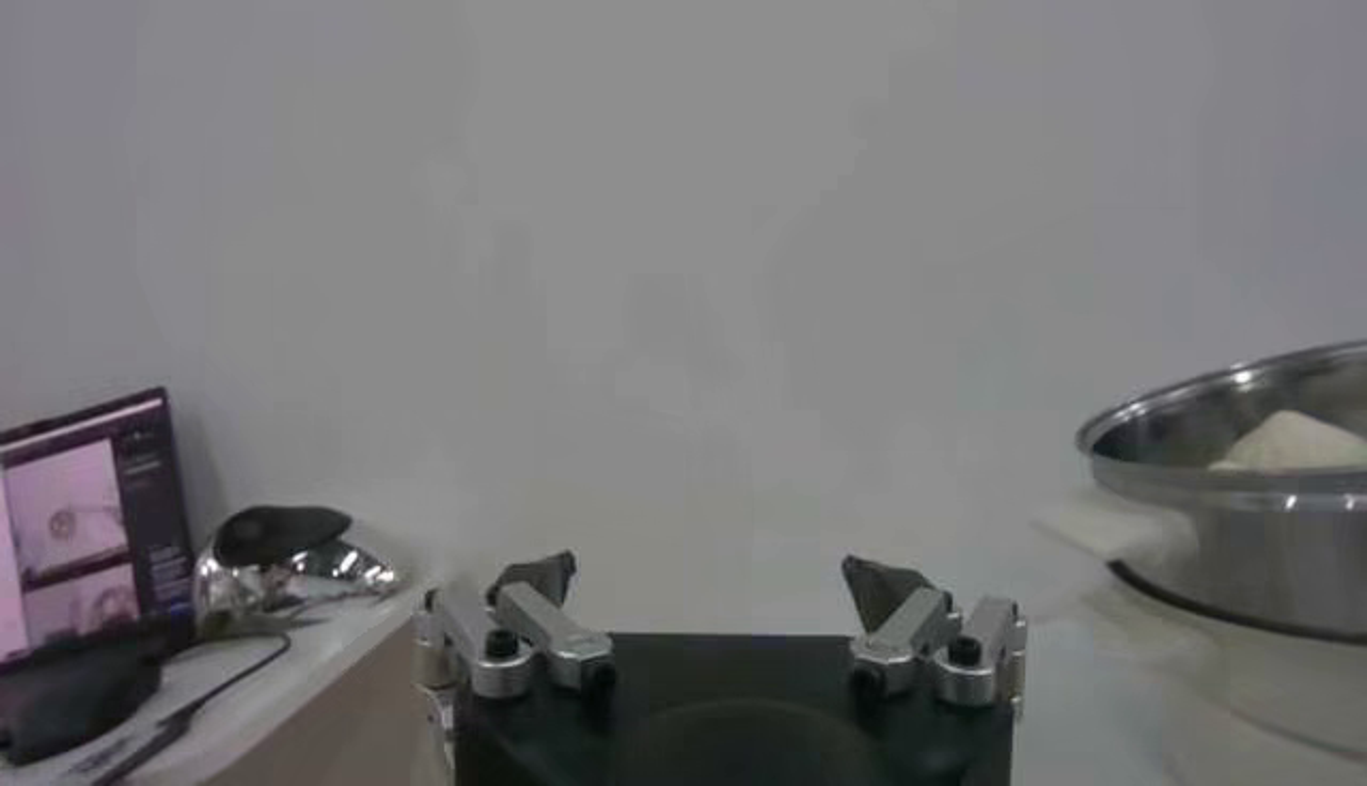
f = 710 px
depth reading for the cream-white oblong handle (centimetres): 34.6
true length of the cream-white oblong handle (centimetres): 7.5
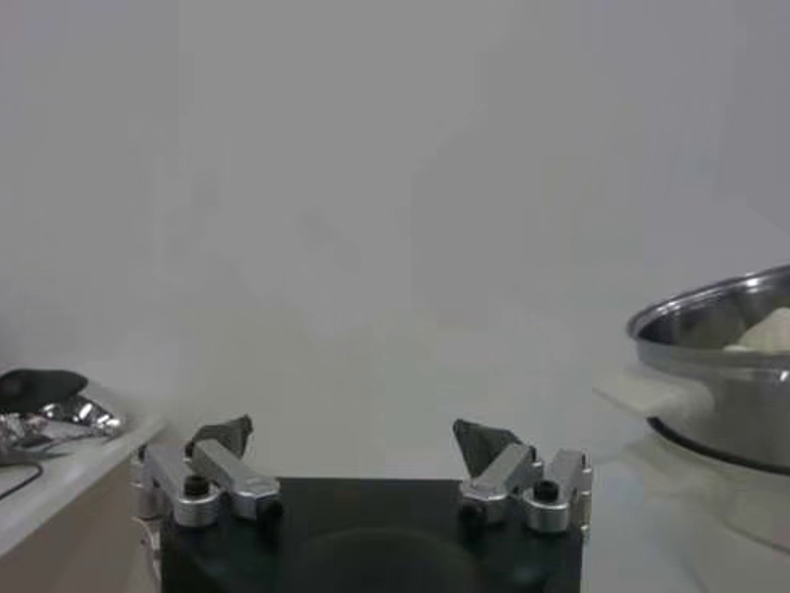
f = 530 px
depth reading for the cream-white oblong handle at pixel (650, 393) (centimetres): 35.6
